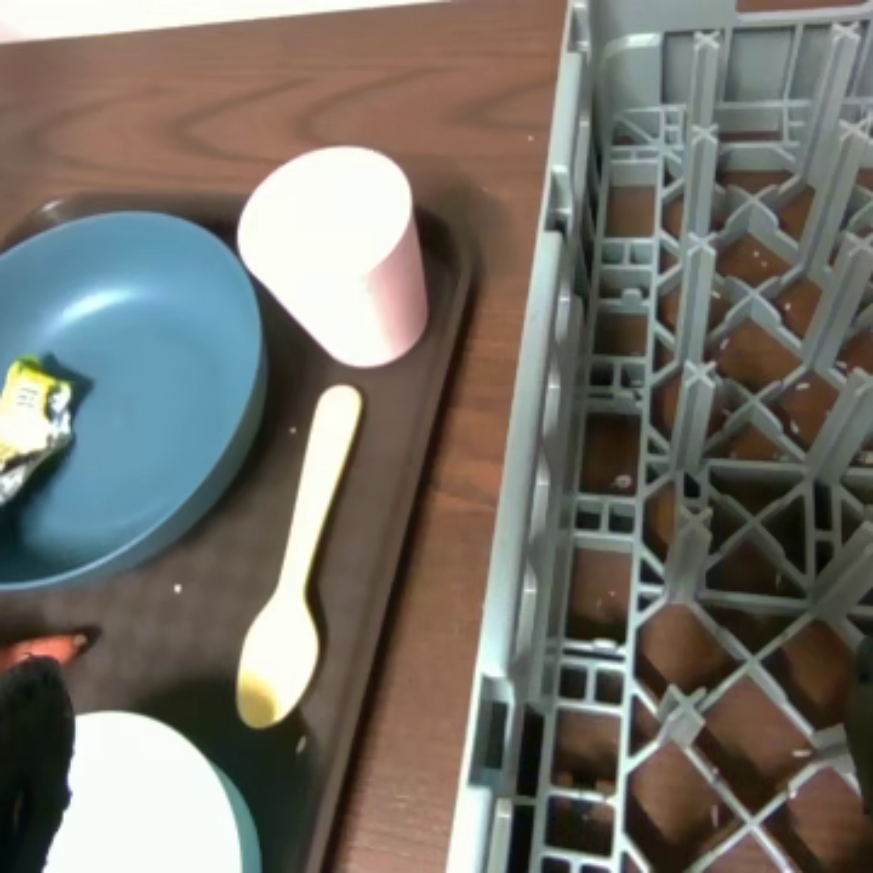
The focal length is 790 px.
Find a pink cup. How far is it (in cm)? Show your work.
Position in the image: (331, 234)
Edges: (279, 170), (423, 324)
Size in pixels = sqrt((423 - 279)^2 + (324 - 170)^2) = 211 px
True size: about 9.5 cm
Depth = focal length * true size / size in pixels = 790 * 9.5 / 211 = 35.6 cm
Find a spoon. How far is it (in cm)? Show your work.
Position in the image: (282, 634)
Edges: (265, 725), (333, 385)
Size in pixels = sqrt((333 - 265)^2 + (725 - 385)^2) = 347 px
True size: about 15.8 cm
Depth = focal length * true size / size in pixels = 790 * 15.8 / 347 = 36.0 cm
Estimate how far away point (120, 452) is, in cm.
40.1
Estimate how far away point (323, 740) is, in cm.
31.9
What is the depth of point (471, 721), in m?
0.219
